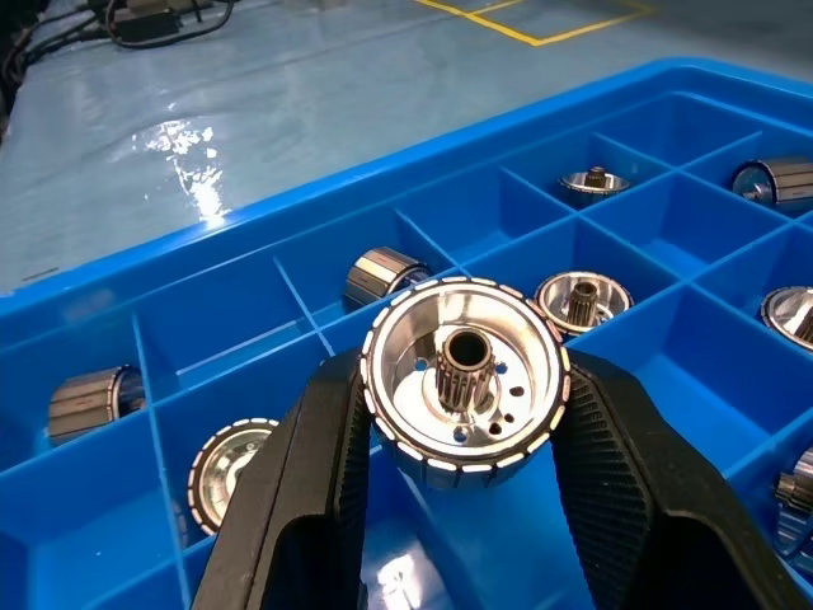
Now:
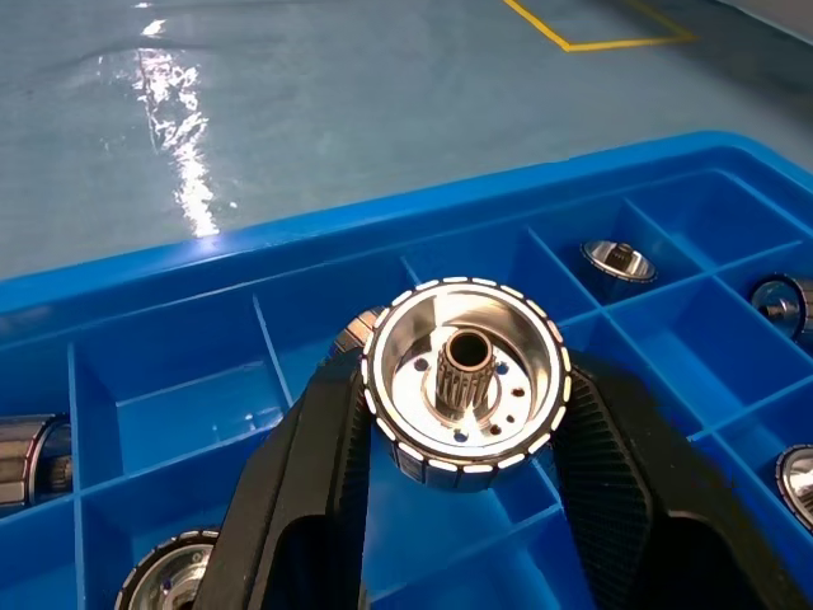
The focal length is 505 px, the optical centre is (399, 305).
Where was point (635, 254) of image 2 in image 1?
[610, 176]
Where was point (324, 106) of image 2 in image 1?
[324, 131]
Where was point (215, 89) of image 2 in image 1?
[230, 139]
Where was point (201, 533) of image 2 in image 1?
[251, 420]
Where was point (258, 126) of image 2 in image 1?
[270, 158]
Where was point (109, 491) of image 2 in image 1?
[175, 405]
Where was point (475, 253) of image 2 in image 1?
[458, 194]
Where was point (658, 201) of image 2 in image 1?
[625, 129]
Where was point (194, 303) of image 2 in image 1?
[226, 266]
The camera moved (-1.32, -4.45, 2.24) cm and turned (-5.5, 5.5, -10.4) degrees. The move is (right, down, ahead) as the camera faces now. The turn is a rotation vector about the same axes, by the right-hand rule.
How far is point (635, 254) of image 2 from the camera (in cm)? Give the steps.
In image 1: (610, 176)
Lens distortion: small
Without the rotation = (610, 176) rotated by (5.5, -5.5, 10.4) degrees = (583, 165)
Disparity in y = 165 − 254 = -89 px
Pixels from centre = 165 − 305 = -140 px
Depth = (focal length × move down − pixels from centre × move ahead) / disparity = (505 × (-4.45) − (-140) × 2.24) / (-89) = (-2247.25 − (-313.6)) / (-89) = -1933.65 / (-89) = 21.7 cm
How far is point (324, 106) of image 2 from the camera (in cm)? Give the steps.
In image 1: (324, 131)
Lens distortion: small
Without the rotation = (324, 131) rotated by (5.5, -5.5, 10.4) degrees = (309, 55)
Disparity in y = 55 − 106 = -51 px
Pixels from centre = 55 − 305 = -250 px
Depth = (focal length × move down − pixels from centre × move ahead) / disparity = (505 × (-4.45) − (-250) × 2.24) / (-51) = (-2247.25 − (-560)) / (-51) = -1687.25 / (-51) = 33.1 cm
